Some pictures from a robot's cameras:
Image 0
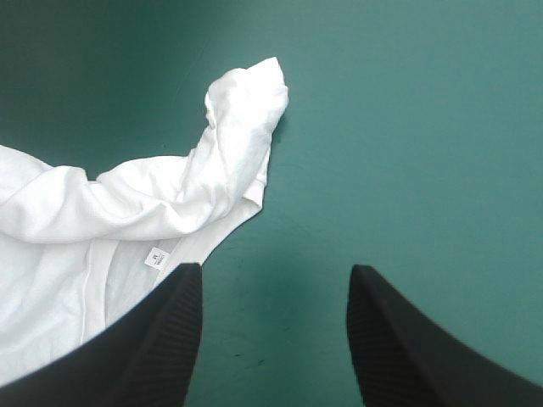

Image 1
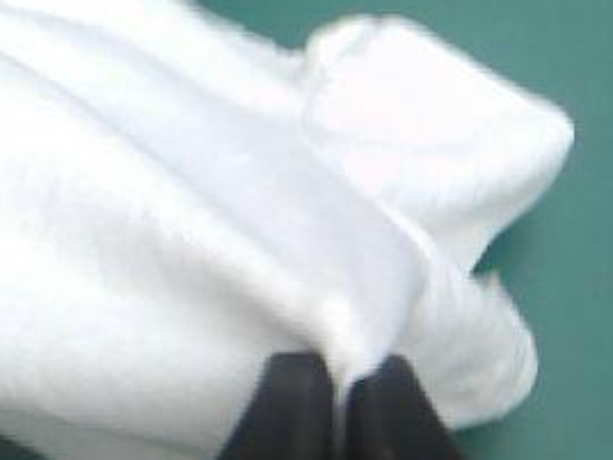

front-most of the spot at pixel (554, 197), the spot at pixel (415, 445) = the spot at pixel (415, 445)
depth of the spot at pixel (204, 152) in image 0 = 333 mm
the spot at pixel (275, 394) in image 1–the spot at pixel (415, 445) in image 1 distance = 16 mm
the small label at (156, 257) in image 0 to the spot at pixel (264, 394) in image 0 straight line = 136 mm
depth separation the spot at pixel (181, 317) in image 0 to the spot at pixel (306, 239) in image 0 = 250 mm
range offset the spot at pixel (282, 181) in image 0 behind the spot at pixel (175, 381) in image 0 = 263 mm
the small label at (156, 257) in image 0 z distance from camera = 340 mm
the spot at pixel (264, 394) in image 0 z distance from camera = 327 mm
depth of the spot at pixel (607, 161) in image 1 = 396 mm
